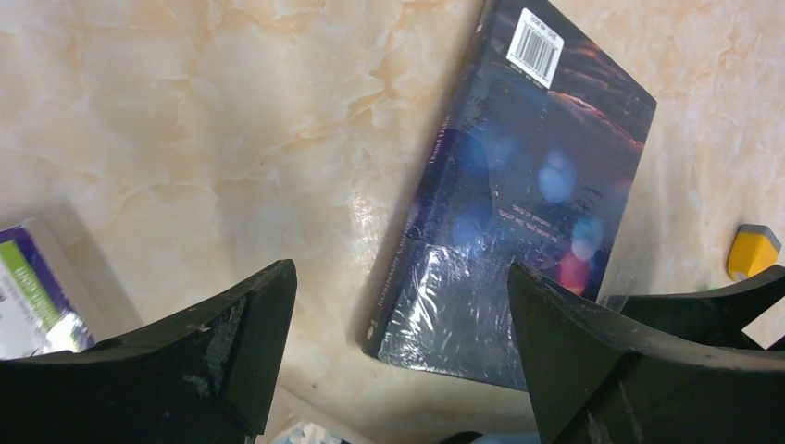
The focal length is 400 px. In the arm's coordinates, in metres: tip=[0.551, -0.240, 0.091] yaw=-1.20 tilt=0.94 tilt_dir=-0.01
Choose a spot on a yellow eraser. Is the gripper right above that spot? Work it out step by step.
Yellow eraser: at (756, 247)
Going straight down, the gripper lands at: (343, 256)
Error right in the image ~ 0.402 m
Error up in the image ~ -0.008 m (as if seen from straight overhead; perspective puts the point's pixel above the landing spot)
Image right, in the arm's axes = (cos(yaw), sin(yaw)) = (cos(-1.20), sin(-1.20)) = (0.362, -0.932)
Image up, in the arm's axes = (-sin(yaw), cos(yaw)) = (0.932, 0.362)
Move = error right * image right + error up * image up = 0.402 * (0.362, -0.932) + (-0.008) * (0.932, 0.362) = (0.138, -0.378) m
Target = tip + move = (0.551, -0.240) + (0.138, -0.378) = (0.689, -0.618) m
Length of the move = sqrt(0.138**2 + (-0.378)**2) = 0.402 m
Lined up (within 0.02 m)? 0.402 >= 0.02, so no
